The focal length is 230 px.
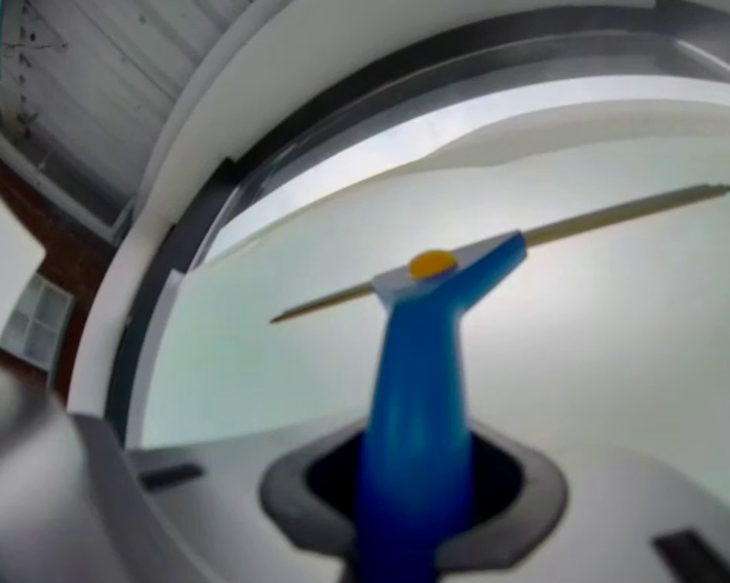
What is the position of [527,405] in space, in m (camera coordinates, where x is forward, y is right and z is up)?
(0.089, 0.079, -0.059)

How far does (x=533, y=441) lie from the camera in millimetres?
80

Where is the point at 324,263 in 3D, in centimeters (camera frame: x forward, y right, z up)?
(24.4, -4.3, 3.0)

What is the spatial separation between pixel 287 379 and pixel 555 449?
0.205 metres

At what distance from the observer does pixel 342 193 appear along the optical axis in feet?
0.958

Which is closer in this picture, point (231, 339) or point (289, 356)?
point (289, 356)

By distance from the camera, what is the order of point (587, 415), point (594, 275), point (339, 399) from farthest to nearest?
1. point (339, 399)
2. point (594, 275)
3. point (587, 415)

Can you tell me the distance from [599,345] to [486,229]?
10.6cm

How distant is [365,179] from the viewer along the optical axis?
274 millimetres

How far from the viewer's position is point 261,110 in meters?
0.718

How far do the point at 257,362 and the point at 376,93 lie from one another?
708mm

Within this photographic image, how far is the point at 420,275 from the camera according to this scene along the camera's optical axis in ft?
0.353

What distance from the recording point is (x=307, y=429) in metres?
0.166

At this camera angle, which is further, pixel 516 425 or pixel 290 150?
pixel 290 150

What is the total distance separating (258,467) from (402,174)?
1.078ft

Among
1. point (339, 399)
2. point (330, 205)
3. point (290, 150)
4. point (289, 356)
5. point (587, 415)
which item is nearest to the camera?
point (587, 415)

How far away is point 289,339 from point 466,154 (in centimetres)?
25.0

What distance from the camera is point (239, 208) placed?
2.952 feet

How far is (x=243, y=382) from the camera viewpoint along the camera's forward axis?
247 mm

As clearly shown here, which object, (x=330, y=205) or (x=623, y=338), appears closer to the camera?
(x=623, y=338)

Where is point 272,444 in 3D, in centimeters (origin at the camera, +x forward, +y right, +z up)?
(18.2, -8.7, -13.4)

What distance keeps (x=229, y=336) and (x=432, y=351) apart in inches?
12.82

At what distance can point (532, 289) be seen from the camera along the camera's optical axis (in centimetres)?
11.1
